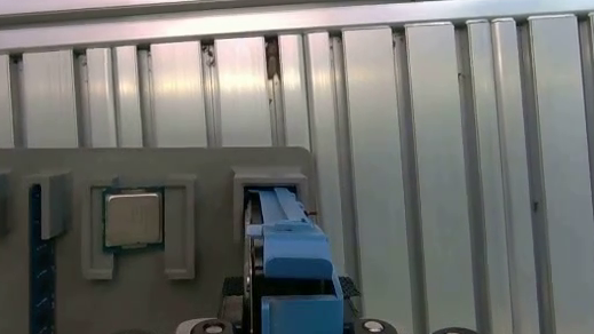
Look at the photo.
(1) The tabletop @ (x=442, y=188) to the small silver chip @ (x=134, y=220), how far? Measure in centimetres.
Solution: Around 19 cm.
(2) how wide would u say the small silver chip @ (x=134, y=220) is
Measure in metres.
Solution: Around 0.03 m.
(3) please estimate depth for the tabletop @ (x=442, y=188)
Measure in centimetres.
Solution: Around 28 cm.
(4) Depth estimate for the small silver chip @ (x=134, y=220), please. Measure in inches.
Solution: Around 10 in.
